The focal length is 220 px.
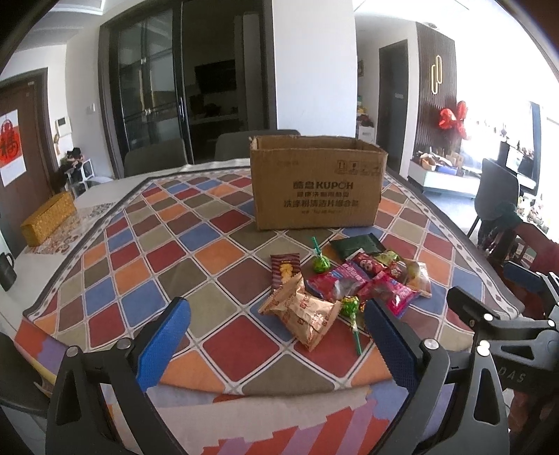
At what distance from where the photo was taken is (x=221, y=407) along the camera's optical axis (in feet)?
0.505

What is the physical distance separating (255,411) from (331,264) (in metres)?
0.231

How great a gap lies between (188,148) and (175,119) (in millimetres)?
280

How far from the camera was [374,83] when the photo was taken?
2.653 m

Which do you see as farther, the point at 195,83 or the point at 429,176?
the point at 195,83

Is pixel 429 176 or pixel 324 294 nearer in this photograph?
pixel 324 294

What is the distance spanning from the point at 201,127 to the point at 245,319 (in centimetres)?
353.3

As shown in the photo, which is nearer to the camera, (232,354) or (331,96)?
(232,354)

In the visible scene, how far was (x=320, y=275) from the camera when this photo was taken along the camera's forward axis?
0.280 metres

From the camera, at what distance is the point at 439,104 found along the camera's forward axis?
166.6 centimetres

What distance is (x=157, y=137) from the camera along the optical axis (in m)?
1.502

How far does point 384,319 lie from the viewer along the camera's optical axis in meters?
0.084

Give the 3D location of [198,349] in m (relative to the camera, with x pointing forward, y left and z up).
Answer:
(0.210, 0.090, -0.127)

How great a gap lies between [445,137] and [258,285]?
300.8 centimetres

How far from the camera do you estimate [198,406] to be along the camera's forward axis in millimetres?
152

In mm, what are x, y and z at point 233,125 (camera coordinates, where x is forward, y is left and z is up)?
(3017, 681, 1770)

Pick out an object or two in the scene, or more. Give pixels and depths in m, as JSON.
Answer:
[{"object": "tan crinkled bag", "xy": [302, 312], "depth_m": 0.216}, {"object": "green lollipop", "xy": [350, 308], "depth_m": 0.231}, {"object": "table", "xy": [147, 266], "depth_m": 0.325}, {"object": "cardboard box", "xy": [316, 182], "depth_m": 0.337}]

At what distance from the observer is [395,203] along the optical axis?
477mm
